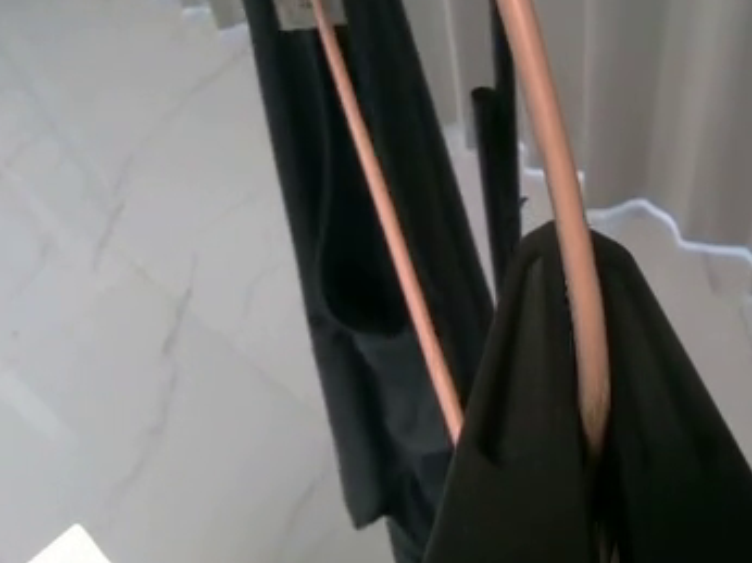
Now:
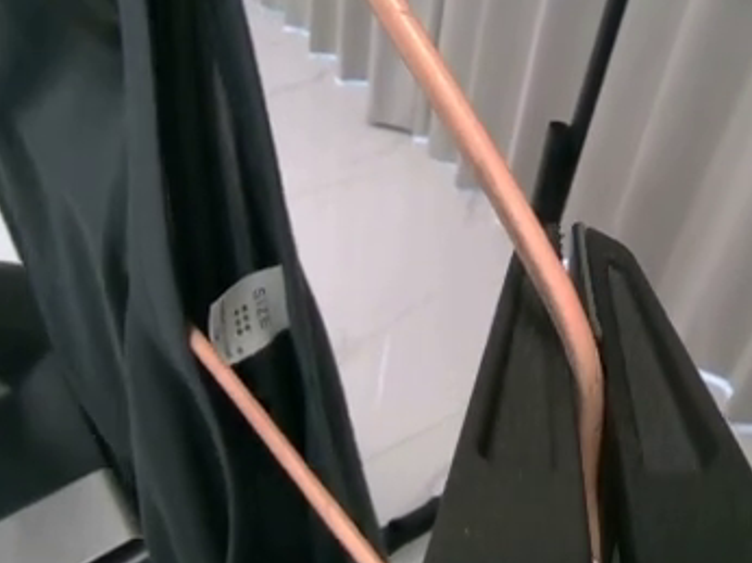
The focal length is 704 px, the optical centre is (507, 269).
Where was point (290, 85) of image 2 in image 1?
[209, 79]
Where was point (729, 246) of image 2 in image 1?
[709, 117]
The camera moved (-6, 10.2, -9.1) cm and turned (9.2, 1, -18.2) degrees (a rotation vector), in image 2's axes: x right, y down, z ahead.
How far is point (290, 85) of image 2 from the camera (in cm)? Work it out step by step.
Same point in image 1: (209, 79)
Lens distortion: small
Without the rotation = (209, 79) rotated by (-9.2, -1, 18.2) degrees = (261, 112)
Parallax in x = 261 - 290 = -29 px
Pixels from centre = 261 - 507 = -246 px
Depth = (focal length * move right - pixels from centre * move ahead) / parallax = (704 * (-6) - (-246) * (-9.1)) / (-29) = (-4224 - 2238.6) / (-29) = -6462.6 / (-29) = 222.8 cm
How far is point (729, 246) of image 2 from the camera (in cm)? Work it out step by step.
Same point in image 1: (709, 117)
Lens distortion: small
Without the rotation = (709, 117) rotated by (-9.2, -1, 18.2) degrees = (712, 298)
Parallax in y = 298 - 246 = 52 px
Pixels from centre = 298 - 269 = 29 px
Depth = (focal length * move down - pixels from centre * move ahead) / parallax = (704 * 10.2 - 29 * (-9.1)) / 52 = (7180.8 - (-263.9)) / 52 = 7444.7 / 52 = 143.2 cm
